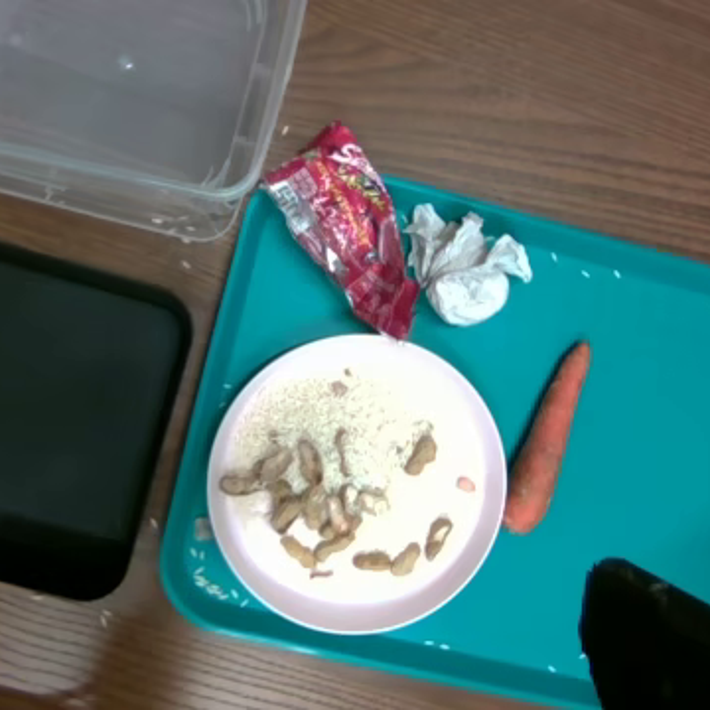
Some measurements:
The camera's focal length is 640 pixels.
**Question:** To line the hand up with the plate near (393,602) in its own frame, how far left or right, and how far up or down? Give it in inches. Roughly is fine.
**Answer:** Right 3 in / down 10 in.

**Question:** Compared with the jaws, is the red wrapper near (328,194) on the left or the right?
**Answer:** Right.

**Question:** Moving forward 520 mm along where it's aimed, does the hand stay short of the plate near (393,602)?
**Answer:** Nope.

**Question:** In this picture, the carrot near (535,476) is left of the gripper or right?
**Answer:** Right.

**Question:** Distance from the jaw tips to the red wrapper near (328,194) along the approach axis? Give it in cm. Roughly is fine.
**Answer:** Approximately 32 cm.

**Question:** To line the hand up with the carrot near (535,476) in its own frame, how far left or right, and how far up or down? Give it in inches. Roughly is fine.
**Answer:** Right 6 in / down 7 in.

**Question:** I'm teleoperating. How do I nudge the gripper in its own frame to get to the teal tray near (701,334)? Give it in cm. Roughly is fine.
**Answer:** Right 29 cm / down 10 cm / forward 32 cm.

